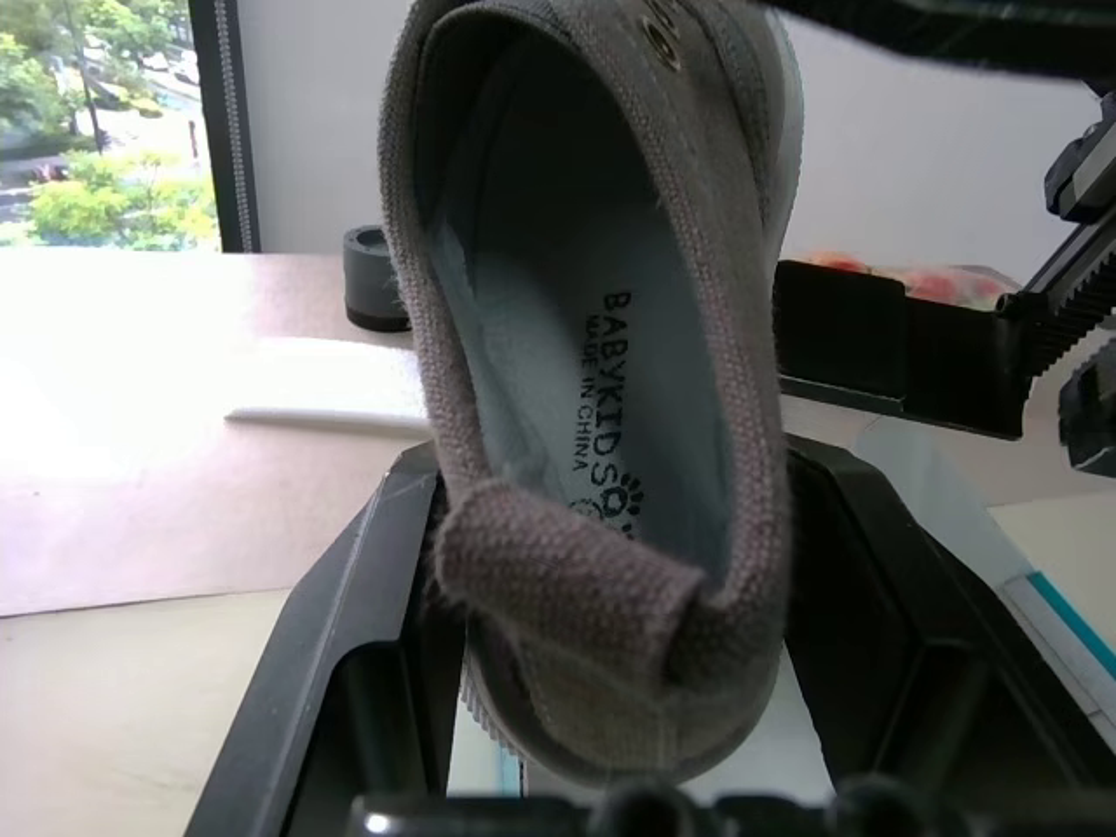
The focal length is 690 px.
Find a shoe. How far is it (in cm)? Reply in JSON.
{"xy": [560, 422], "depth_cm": 10.7}
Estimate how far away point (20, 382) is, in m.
0.388
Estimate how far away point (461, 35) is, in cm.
8.5
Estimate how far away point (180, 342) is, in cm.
45.2
